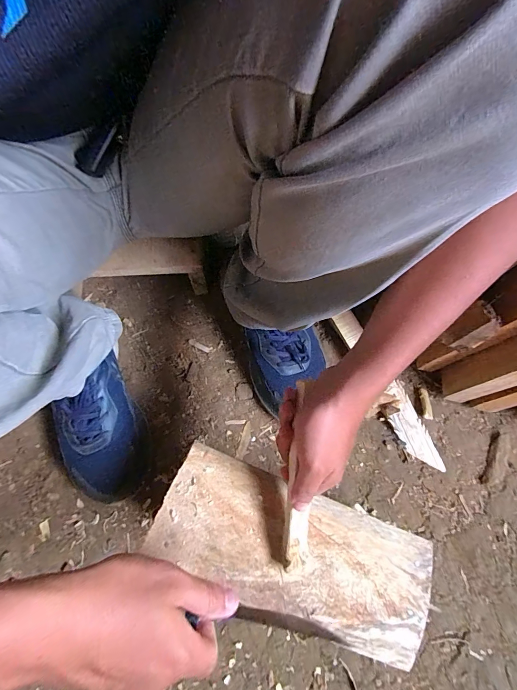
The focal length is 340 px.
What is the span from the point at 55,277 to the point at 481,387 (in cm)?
52.9

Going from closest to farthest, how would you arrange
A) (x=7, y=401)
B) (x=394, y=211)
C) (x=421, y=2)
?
(x=421, y=2) < (x=394, y=211) < (x=7, y=401)

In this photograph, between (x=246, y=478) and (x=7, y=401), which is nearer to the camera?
(x=7, y=401)

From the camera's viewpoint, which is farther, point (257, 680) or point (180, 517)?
point (257, 680)

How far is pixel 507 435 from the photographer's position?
0.510 m

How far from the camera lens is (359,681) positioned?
1.309 feet

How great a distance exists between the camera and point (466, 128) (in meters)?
0.119

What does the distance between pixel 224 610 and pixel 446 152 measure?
31.6 centimetres

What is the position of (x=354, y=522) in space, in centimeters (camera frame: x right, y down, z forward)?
(9.9, 18.2, 35.3)

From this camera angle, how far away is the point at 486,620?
42.3cm

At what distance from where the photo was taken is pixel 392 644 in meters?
0.319

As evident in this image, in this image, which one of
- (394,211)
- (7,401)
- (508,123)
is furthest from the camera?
(7,401)

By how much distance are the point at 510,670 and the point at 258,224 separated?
575mm

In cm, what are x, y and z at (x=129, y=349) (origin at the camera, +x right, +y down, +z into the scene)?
(-20.5, 0.6, 54.4)

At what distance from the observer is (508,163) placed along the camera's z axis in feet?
0.429

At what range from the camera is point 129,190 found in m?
0.345

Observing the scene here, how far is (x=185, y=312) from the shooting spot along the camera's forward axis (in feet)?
1.869

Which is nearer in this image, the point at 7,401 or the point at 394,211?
the point at 394,211

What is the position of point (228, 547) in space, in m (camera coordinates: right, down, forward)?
(-0.029, 0.198, 0.337)

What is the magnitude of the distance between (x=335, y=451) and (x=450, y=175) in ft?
0.689

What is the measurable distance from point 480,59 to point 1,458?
2.060 feet

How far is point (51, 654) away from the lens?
18.9 cm

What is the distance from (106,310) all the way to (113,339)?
3.6cm
